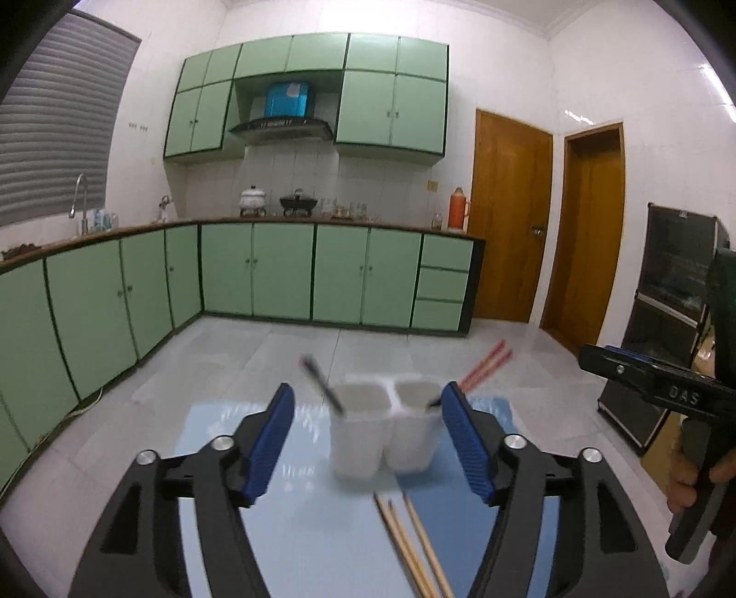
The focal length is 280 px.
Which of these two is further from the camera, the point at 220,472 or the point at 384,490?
the point at 384,490

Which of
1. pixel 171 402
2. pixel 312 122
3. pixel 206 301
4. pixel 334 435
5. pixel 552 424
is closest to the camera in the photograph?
pixel 334 435

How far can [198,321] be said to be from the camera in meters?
1.928

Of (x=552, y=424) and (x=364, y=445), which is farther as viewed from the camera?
(x=552, y=424)

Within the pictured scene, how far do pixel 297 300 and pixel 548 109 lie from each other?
3102mm

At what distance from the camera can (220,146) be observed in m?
1.690

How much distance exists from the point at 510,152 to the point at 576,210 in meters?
0.871

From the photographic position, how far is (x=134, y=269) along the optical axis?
1.139 metres

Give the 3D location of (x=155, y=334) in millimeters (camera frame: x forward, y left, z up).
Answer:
(1385, 1315, -134)

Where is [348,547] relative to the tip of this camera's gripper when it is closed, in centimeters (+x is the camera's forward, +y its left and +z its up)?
(9.9, 2.1, -22.3)

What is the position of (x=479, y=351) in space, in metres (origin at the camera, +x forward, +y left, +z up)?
(1.912, -0.807, -0.282)

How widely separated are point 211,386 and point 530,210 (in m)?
2.918

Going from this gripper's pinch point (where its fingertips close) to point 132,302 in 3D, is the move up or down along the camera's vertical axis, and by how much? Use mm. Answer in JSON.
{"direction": "up", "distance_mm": 90}

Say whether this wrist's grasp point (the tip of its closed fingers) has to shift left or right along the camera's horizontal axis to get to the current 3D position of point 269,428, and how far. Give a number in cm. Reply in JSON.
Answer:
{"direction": "left", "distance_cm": 3.5}

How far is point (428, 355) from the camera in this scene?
5.921 ft

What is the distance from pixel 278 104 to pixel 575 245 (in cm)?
295.7

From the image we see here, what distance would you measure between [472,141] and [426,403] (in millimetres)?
2540

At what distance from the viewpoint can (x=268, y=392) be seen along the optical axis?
1.273 meters

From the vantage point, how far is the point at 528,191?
220.9 centimetres

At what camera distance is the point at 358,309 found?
6.663ft

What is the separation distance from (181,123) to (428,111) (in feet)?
6.614

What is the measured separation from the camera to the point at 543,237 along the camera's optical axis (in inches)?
92.75

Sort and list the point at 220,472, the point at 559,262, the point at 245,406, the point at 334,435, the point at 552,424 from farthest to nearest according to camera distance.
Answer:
the point at 559,262
the point at 552,424
the point at 245,406
the point at 334,435
the point at 220,472

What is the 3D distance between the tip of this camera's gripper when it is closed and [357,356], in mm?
1592

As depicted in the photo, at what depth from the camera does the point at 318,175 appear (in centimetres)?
219.5

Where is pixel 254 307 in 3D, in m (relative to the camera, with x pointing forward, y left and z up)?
(2.030, 0.861, 0.038)
